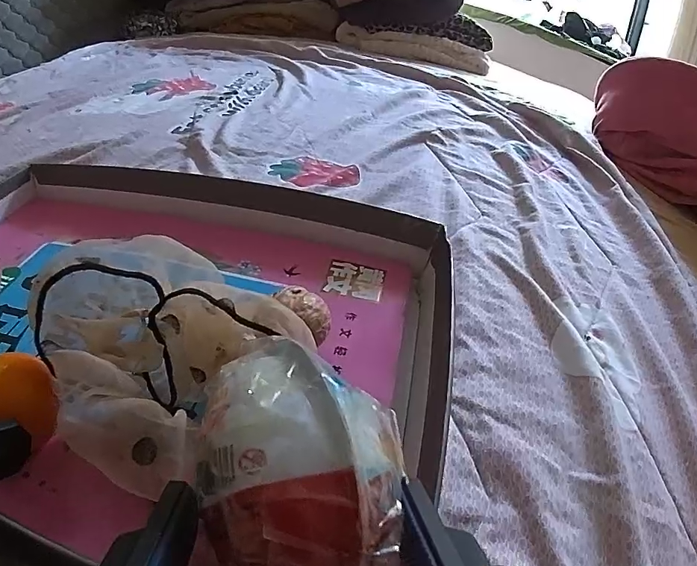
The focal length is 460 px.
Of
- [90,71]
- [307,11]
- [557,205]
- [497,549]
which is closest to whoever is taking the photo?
[497,549]

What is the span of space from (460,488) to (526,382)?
0.078m

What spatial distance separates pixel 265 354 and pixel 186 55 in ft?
2.502

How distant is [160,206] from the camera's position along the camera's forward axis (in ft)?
0.933

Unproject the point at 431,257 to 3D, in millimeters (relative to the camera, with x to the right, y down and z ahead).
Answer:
(48, -15, 263)

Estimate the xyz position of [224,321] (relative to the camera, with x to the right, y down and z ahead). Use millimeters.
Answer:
(-38, 12, 138)

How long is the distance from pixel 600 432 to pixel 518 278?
127mm

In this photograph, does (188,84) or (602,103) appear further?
(602,103)

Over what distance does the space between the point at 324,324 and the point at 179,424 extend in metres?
0.081

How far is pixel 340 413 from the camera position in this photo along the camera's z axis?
0.296 feet

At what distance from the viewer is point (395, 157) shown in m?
0.419

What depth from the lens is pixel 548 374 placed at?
0.221 metres

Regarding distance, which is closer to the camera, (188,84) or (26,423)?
(26,423)

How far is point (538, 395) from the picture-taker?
0.682ft

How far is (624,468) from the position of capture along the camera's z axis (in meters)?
0.166

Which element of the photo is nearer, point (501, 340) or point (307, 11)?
point (501, 340)

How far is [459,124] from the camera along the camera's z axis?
532mm

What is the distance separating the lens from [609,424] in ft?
0.608

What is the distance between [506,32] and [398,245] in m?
2.685

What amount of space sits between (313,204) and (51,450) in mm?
197

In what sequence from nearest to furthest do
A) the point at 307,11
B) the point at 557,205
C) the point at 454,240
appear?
the point at 454,240, the point at 557,205, the point at 307,11

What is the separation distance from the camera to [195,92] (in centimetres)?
51.3

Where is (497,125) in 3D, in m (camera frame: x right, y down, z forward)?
(0.192, -0.208, 0.548)
